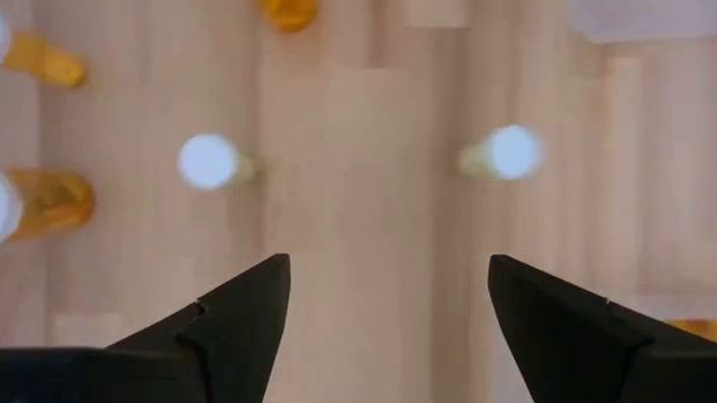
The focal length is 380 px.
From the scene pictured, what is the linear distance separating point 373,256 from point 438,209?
5.3 centimetres

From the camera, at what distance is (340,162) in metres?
0.247

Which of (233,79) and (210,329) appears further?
(233,79)

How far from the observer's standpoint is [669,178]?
0.255m

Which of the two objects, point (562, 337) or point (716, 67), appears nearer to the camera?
point (562, 337)

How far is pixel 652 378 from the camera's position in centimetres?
5.5

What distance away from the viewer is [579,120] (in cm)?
25.1

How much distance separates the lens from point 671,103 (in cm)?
25.3

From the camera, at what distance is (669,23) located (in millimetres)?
250

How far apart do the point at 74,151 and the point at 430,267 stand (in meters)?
0.245

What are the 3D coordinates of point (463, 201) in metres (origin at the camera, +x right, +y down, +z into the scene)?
(0.070, 0.000, 0.250)

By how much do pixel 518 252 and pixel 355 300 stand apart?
0.379 ft

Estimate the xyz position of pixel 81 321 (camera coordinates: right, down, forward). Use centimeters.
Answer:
(-18.3, 7.9, 24.5)

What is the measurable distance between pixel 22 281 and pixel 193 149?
170 mm

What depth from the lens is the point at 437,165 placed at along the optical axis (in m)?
0.249

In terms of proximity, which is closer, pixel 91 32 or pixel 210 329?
pixel 210 329

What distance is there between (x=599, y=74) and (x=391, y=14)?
14.6 cm

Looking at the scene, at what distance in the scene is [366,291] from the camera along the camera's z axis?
0.821 ft

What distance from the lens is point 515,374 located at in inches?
10.04

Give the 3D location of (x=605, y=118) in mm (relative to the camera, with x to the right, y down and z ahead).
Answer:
(167, -56, 252)

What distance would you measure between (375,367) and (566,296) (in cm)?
20.1
